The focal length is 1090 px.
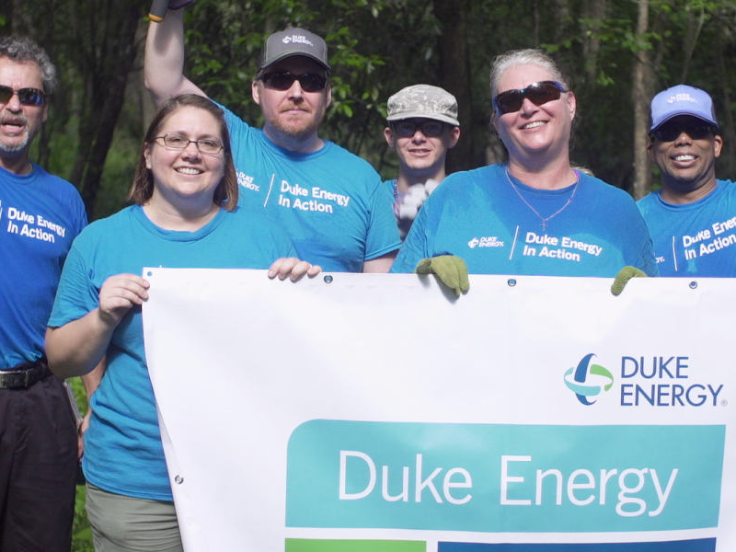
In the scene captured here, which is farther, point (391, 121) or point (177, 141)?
point (391, 121)

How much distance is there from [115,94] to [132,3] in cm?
89

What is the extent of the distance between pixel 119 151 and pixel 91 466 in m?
16.1

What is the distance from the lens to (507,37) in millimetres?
10207

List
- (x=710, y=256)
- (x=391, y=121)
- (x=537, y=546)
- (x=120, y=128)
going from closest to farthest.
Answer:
1. (x=537, y=546)
2. (x=710, y=256)
3. (x=391, y=121)
4. (x=120, y=128)

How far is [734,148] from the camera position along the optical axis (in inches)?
336

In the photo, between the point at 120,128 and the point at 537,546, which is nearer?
the point at 537,546

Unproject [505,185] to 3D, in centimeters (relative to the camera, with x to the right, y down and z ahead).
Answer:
(41, -27, 326)

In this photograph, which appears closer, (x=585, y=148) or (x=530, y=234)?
(x=530, y=234)

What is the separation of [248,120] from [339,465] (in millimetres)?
6004

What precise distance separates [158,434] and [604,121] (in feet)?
27.5

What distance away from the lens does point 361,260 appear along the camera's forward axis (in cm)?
377

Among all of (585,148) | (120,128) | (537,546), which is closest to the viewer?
(537,546)

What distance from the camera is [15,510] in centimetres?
365

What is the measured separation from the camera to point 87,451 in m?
3.11

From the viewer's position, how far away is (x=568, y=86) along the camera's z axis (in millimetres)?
3322

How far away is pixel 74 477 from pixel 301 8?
4.13 metres

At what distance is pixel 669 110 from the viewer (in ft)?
12.3

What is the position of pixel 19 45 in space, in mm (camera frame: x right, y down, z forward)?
(-1180, -782, 3761)

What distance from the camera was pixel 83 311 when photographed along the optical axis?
299 cm

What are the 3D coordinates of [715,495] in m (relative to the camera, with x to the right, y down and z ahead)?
(0.96, 0.61, 2.98)

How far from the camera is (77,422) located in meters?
3.77

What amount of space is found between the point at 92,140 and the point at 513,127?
23.5 feet
